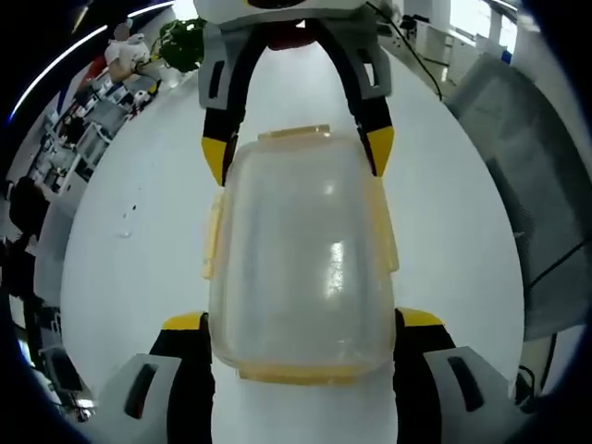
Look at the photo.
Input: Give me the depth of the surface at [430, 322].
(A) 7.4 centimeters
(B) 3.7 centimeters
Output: (A)
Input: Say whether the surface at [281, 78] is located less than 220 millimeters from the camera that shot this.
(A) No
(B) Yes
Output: (A)
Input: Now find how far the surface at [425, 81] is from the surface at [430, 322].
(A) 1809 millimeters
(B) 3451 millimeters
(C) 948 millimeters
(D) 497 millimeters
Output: (D)
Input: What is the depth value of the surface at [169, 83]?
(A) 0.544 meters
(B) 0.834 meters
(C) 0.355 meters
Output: (A)
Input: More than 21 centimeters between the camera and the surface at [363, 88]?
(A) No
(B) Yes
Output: (A)
